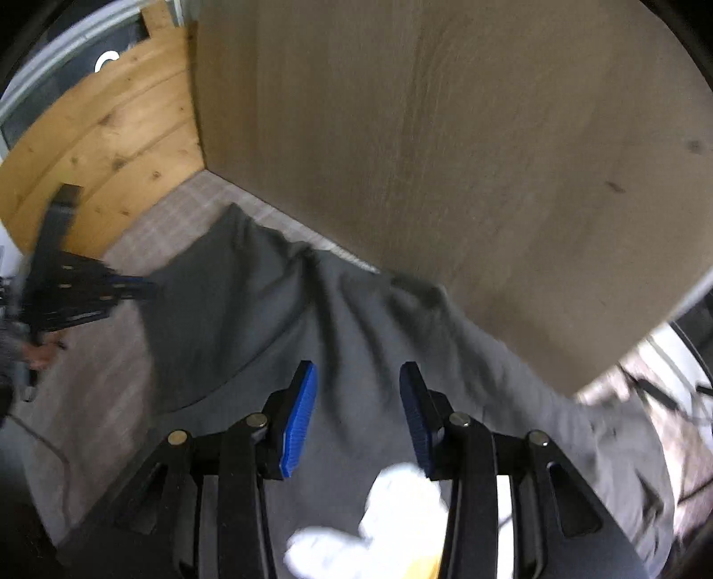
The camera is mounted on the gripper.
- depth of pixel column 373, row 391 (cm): 17.5
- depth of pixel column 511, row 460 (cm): 6.3
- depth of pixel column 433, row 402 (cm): 8.8
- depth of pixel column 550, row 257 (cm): 12.8
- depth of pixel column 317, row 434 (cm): 16.2
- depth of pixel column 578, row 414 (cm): 14.7
